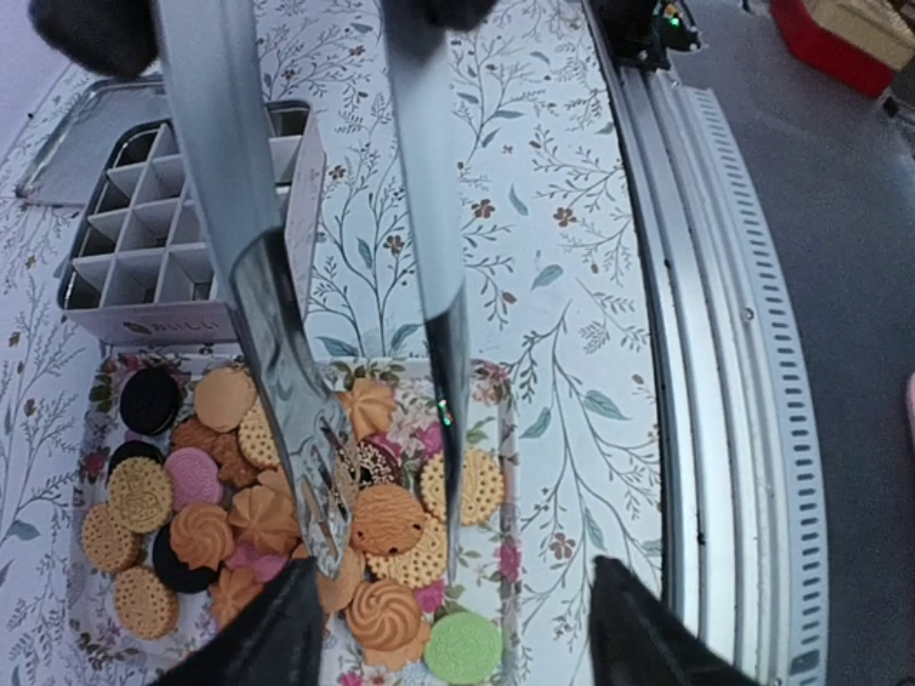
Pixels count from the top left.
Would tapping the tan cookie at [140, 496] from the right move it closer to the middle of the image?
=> No.
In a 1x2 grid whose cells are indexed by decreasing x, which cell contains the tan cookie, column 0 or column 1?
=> Column 1.
